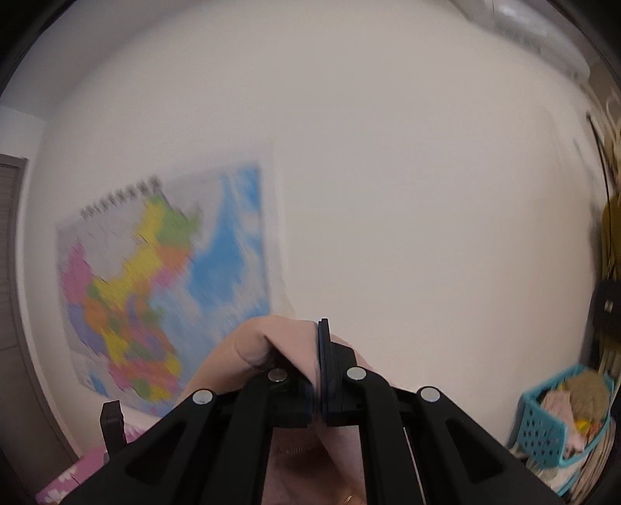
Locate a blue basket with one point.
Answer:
(551, 431)

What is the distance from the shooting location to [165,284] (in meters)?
0.46

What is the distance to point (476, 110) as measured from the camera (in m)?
0.36

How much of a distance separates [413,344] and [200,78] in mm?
805

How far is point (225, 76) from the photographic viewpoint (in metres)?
0.44

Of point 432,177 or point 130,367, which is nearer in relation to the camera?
point 432,177

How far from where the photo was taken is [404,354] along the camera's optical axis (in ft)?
1.24

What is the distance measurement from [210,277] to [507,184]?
2.112 feet

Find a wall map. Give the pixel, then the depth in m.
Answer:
(155, 295), 0.460 m

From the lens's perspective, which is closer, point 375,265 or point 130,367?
point 375,265

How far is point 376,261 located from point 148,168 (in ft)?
1.90

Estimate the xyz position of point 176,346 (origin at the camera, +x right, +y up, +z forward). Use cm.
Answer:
(-30.1, -18.7, 45.3)

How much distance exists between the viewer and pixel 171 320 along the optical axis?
0.45m

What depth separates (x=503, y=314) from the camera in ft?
1.15

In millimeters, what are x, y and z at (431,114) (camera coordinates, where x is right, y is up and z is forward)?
(247, 305, 377)

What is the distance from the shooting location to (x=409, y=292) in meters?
0.38

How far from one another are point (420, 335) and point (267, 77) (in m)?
0.63

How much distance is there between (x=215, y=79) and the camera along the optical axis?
0.44m
